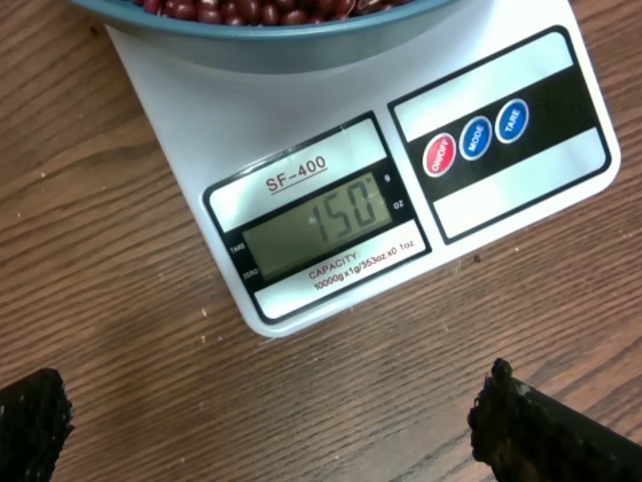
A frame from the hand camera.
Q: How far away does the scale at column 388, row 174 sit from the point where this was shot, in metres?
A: 0.160 metres
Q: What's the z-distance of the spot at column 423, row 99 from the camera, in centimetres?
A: 15.9 centimetres
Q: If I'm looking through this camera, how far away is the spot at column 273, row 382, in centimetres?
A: 17.6 centimetres
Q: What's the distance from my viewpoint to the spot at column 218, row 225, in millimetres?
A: 156 millimetres
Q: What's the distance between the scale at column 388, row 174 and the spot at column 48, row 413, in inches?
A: 4.9 inches
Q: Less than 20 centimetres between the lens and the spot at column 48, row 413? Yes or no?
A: Yes
